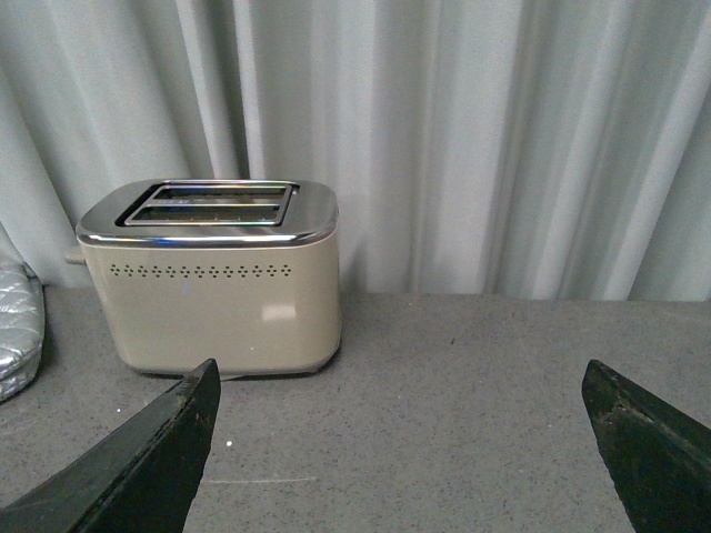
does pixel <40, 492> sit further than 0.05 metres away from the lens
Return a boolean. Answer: True
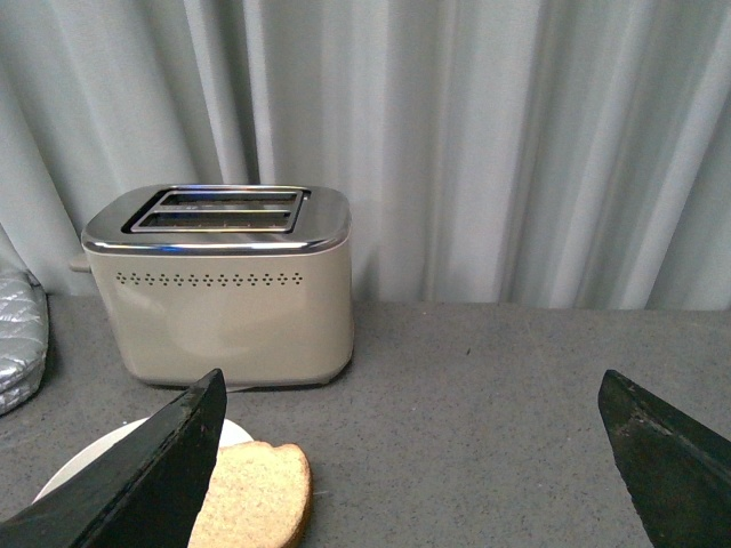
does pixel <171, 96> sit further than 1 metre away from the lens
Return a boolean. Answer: False
